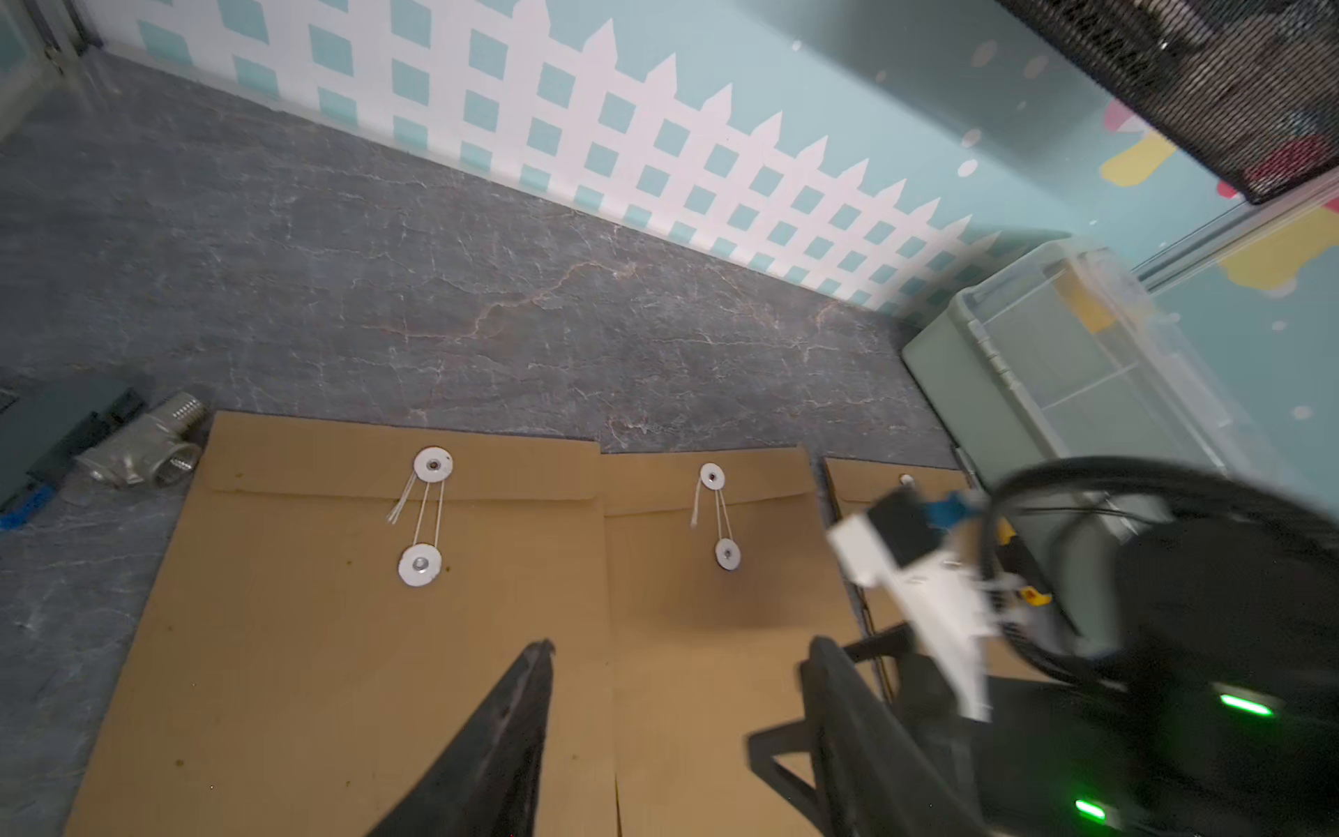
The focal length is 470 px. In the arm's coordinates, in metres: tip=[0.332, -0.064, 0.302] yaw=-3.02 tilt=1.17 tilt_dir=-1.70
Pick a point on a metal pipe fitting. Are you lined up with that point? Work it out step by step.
Metal pipe fitting: pixel (145, 448)
Spot straight below the gripper: (445, 737)
Error right in the image ≈ -0.198 m
Error up in the image ≈ 0.125 m
Image right, in the arm's axes = (cos(yaw), sin(yaw)) = (cos(-3.02), sin(-3.02)) = (-0.993, -0.121)
Image up, in the arm's axes = (-sin(yaw), cos(yaw)) = (0.121, -0.993)
Move = error right × image right + error up × image up = -0.198 × (-0.993, -0.121) + 0.125 × (0.121, -0.993) = (0.212, -0.100) m
Target = tip + move = (0.332, -0.064) + (0.212, -0.100) = (0.544, -0.164) m
Length of the move = √(0.212² + (-0.100)²) = 0.234 m
Lined up (within 0.02 m)? 0.234 ≥ 0.02, so no
